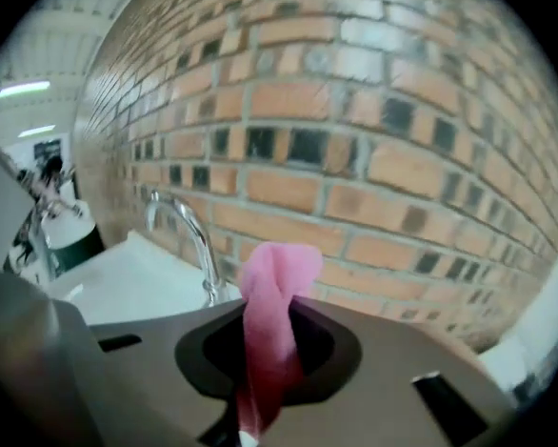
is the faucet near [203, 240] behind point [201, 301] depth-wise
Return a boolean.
False
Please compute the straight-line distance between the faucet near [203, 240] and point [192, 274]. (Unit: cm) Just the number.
21.5
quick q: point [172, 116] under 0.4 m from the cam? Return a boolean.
True
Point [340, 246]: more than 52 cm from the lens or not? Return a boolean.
False
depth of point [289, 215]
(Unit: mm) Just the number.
215
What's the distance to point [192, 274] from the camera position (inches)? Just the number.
13.1
